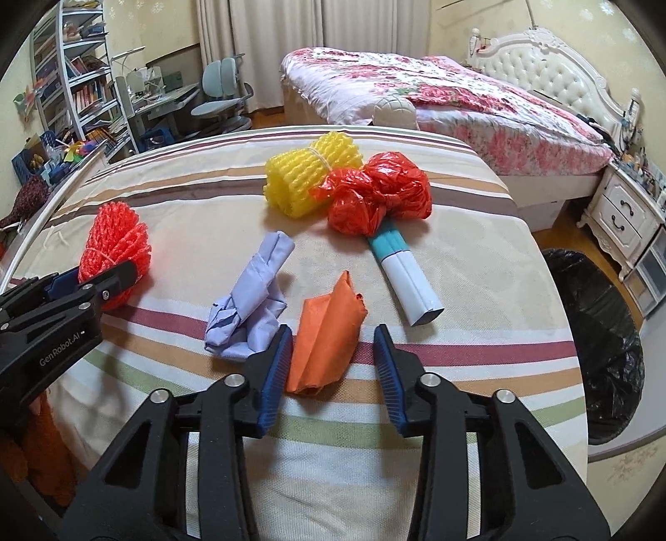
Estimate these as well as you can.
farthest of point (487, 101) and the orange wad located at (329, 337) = point (487, 101)
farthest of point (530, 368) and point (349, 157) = point (349, 157)
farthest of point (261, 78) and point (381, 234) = point (261, 78)
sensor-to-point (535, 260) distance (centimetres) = 15.8
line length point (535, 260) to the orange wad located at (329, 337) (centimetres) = 17.4
